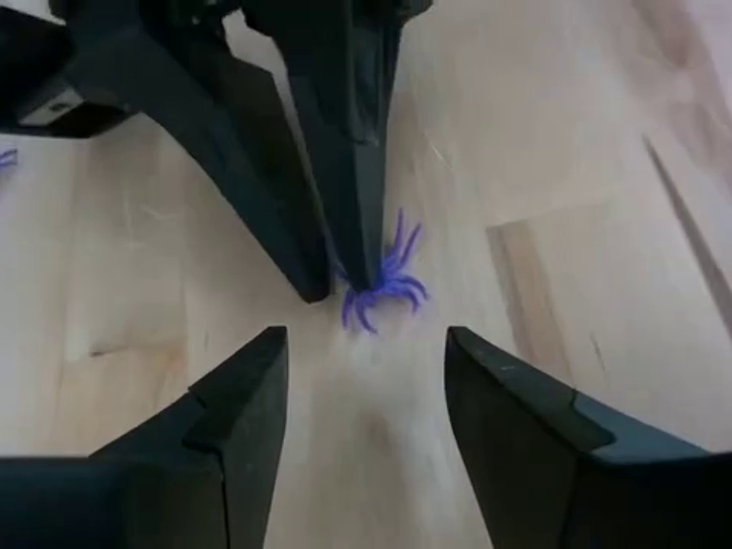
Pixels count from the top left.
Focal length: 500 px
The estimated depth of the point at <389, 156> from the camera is 5.8 inches.
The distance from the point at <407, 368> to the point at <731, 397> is 2.7 inches.
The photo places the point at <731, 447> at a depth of 4.2 inches.
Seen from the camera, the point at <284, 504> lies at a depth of 4.7 inches.
